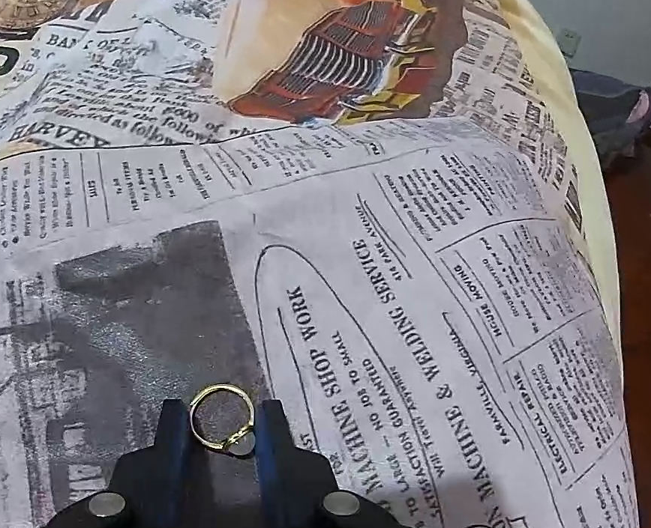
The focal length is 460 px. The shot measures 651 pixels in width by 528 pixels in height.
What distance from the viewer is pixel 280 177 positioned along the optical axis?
168 mm

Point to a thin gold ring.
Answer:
(218, 393)

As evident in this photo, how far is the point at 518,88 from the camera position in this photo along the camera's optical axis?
316 mm

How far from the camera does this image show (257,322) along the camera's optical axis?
0.443ft

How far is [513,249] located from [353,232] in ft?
0.209

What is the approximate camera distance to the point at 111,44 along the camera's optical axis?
0.247 metres

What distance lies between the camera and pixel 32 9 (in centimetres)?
36.9

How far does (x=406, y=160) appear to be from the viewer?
0.620 ft

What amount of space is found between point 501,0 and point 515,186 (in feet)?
1.070

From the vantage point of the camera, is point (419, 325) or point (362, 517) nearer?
point (362, 517)

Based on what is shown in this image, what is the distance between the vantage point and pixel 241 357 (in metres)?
0.127

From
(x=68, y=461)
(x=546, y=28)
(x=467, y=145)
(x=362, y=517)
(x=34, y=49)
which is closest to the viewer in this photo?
(x=362, y=517)

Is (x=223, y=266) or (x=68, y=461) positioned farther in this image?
(x=223, y=266)

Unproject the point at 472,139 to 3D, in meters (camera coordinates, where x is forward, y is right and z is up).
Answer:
(0.225, 0.078, 0.063)

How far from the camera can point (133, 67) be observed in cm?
23.9

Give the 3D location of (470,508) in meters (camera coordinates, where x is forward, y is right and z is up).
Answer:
(0.106, 0.042, -0.062)

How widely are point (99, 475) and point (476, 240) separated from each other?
14.6 centimetres

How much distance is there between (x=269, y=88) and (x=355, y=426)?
20.1 cm
